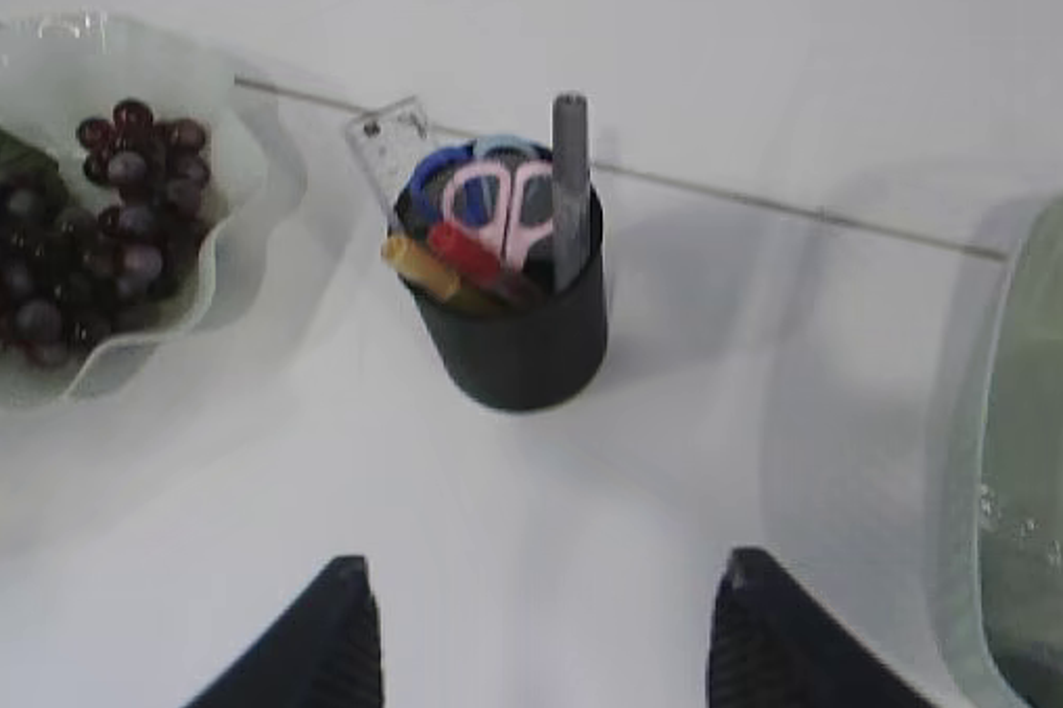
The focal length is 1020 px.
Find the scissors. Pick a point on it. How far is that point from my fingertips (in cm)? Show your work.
Where the fingertips would meet: pixel (541, 582), depth ≈ 12.1 cm
Scissors: pixel (501, 233), depth ≈ 39.8 cm
Forward = object depth − fingertip depth = 39.8 − 12.1 = 27.7 cm
Right of the fingertips ≈ -1.8 cm
Down from the fingertips ≈ -7.7 cm
Total distance = √(forward² + right² + down²) = √(27.7² + (-1.8)² + (-7.7)²) = 28.8 cm
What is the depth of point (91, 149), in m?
0.519
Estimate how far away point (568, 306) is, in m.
0.390
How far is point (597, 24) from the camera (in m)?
0.560
